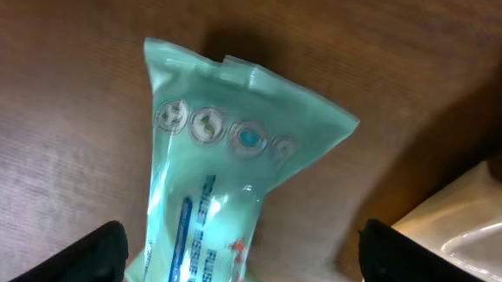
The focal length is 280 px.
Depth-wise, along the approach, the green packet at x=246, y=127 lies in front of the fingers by 2.0 centimeters.
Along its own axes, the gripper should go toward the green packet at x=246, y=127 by 0.0 centimeters to the left and 3.2 centimeters up.
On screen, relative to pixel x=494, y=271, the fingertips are higher.
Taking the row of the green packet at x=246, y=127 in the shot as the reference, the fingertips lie below it.
